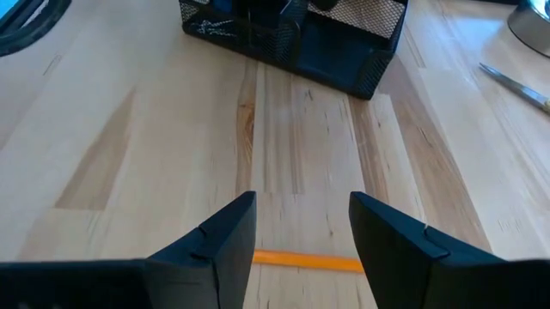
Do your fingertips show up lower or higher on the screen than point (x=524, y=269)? Higher
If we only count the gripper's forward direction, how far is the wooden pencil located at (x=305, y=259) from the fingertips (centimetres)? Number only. 5
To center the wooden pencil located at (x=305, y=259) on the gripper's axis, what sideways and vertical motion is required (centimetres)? right 1 / down 7
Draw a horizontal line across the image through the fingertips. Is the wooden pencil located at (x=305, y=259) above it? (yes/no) No
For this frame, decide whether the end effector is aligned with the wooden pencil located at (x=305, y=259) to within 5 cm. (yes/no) No
